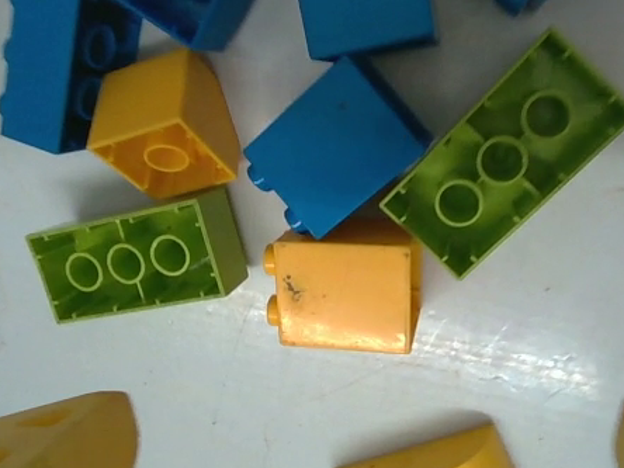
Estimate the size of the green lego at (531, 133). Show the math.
Actual size ≈ 6.2 cm
Edge pixels: (423, 242), (594, 71)
Size in the image = √((594 − 423)² + (242 − 71)²) = 242 px
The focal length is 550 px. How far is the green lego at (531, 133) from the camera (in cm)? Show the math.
Distance from the camera = focal length × actual size ÷ size in the image = 550 × 6.2 ÷ 242 = 14.1 cm
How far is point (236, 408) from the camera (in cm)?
20.7
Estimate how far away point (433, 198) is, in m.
0.15
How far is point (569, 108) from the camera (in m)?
0.14
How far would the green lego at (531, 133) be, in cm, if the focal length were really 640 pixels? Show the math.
Distance from the camera = focal length × actual size ÷ size in the image = 640 × 6.2 ÷ 242 = 16.4 cm
